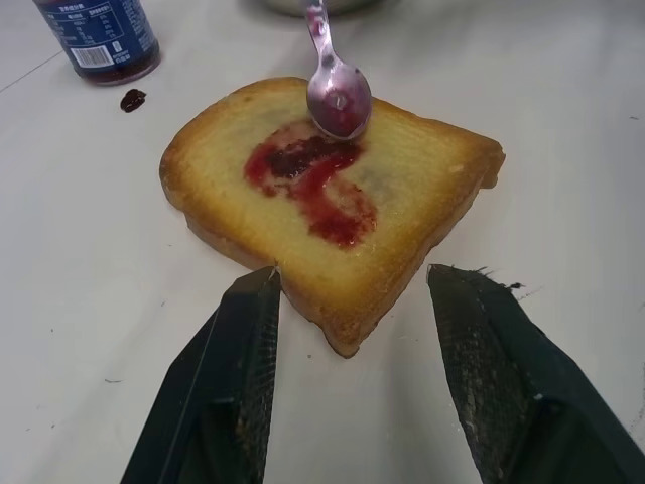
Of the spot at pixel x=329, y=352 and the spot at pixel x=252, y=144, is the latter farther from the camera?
Yes.
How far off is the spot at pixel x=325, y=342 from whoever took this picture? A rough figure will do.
Approximately 14 cm.
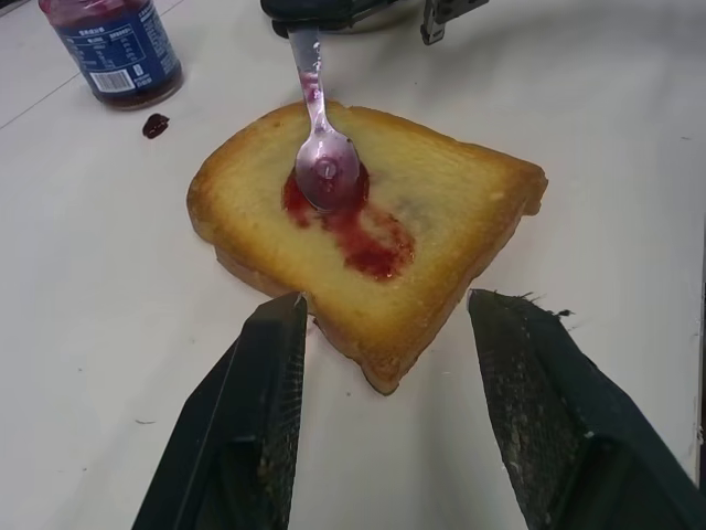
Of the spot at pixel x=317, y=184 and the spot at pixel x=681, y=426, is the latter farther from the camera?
No.
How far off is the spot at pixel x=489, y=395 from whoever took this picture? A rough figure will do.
Approximately 10 cm.
